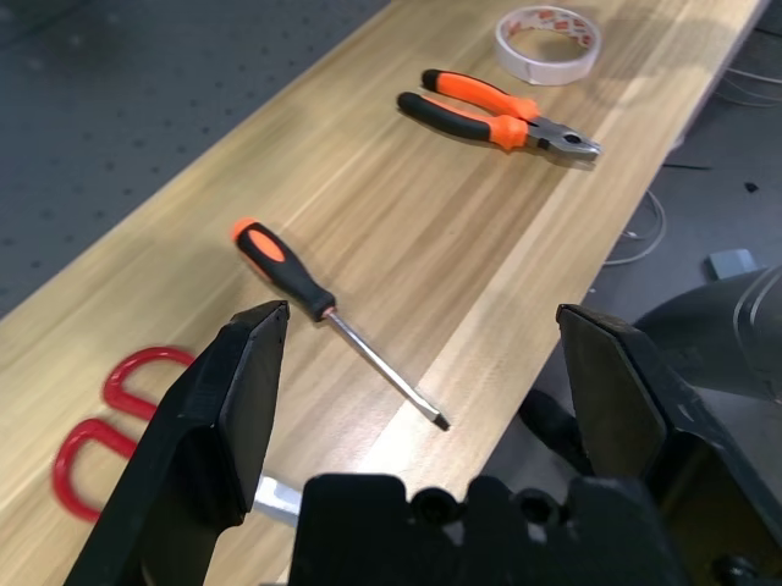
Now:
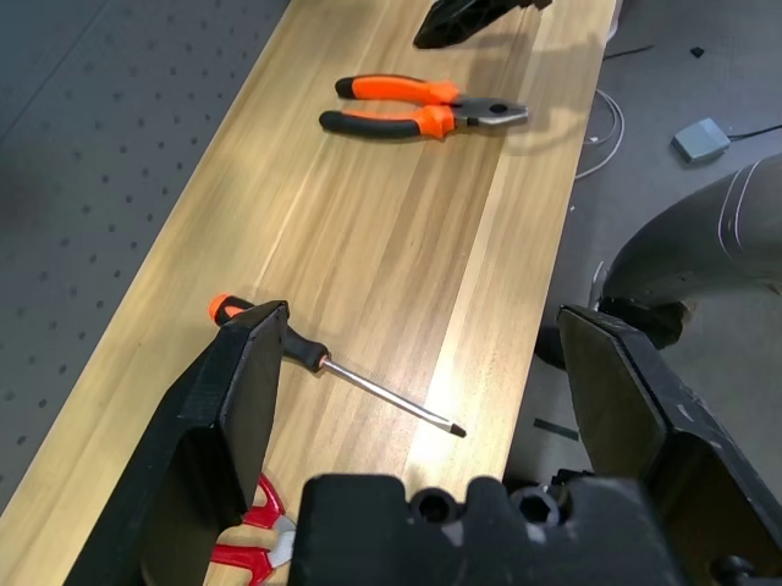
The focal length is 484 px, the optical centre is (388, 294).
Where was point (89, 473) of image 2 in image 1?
[55, 347]
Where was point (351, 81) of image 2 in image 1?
[439, 73]
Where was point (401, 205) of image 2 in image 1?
[450, 197]
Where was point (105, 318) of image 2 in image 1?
[128, 207]
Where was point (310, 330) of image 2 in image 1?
[325, 281]
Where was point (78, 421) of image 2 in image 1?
[63, 295]
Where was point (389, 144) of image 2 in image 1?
[456, 140]
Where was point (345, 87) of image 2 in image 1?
[431, 78]
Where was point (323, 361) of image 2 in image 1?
[328, 312]
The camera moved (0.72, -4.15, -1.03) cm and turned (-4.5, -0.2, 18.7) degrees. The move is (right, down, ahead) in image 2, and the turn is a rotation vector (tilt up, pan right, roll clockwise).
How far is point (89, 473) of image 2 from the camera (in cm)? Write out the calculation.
In image 1: (55, 347)
Lens distortion: small
Without the rotation = (55, 347) rotated by (4.5, 0.2, -18.7) degrees = (90, 411)
Parallax in y = 411 - 473 = -62 px
Pixels from centre = 411 - 294 = 117 px
Depth = (focal length · move down - pixels from centre · move ahead) / parallax = (484 · (-4.15) - 117 · (-1.03)) / (-62) = (-2008.6 - (-120.51)) / (-62) = -1888.09 / (-62) = 30.5 cm
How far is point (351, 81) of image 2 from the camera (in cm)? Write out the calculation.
In image 1: (439, 73)
Lens distortion: small
Without the rotation = (439, 73) rotated by (4.5, 0.2, -18.7) degrees = (360, 21)
Parallax in y = 21 - 81 = -60 px
Pixels from centre = 21 - 294 = -273 px
Depth = (focal length · move down - pixels from centre · move ahead) / parallax = (484 · (-4.15) - (-273) · (-1.03)) / (-60) = (-2008.6 - 281.19) / (-60) = -2289.79 / (-60) = 38.2 cm
